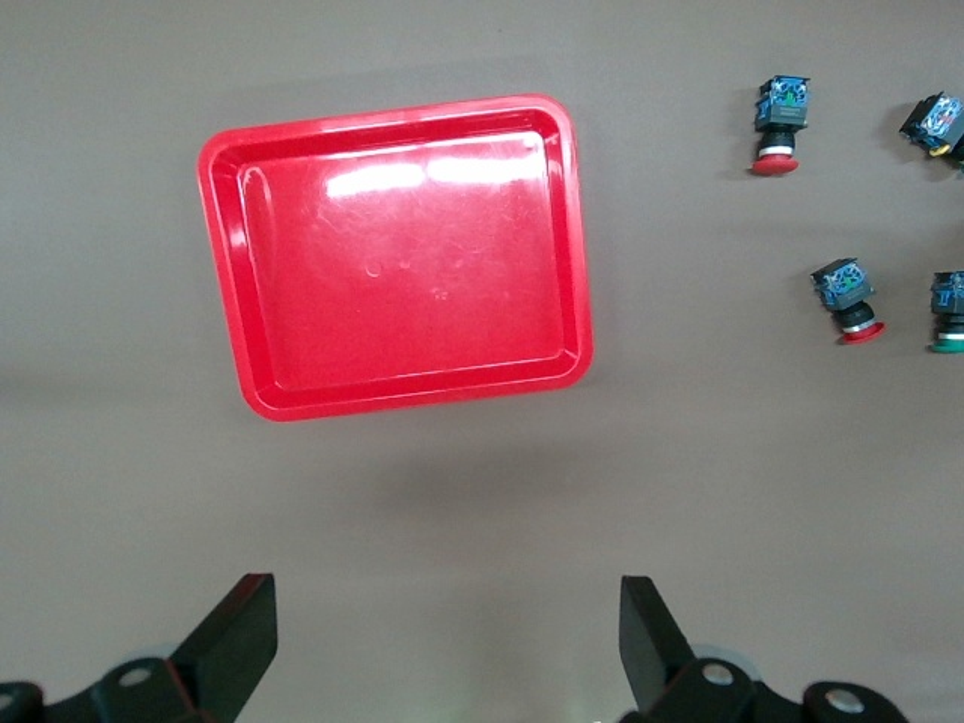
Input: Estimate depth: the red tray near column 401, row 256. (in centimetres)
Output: That's 55.1 centimetres.
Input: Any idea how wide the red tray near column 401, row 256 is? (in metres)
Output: I'd estimate 0.332 metres.
